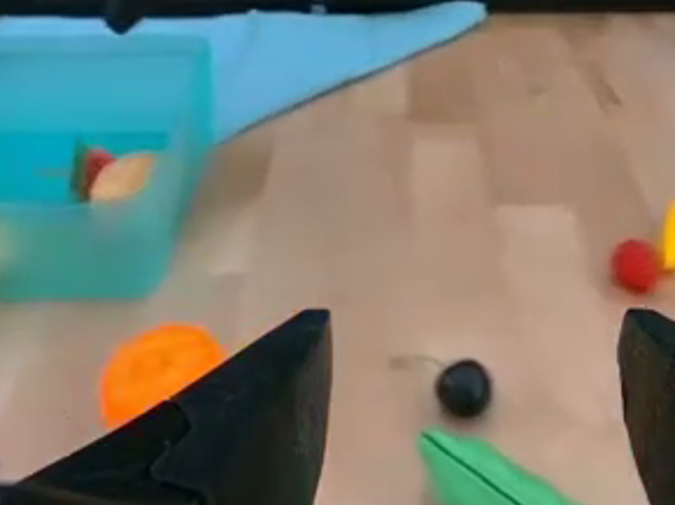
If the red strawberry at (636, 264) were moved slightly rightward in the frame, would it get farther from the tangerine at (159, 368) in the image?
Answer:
yes
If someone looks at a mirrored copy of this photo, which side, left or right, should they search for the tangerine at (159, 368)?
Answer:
right
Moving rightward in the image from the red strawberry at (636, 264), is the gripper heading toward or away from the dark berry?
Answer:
away from
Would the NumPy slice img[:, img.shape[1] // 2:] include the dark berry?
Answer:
yes
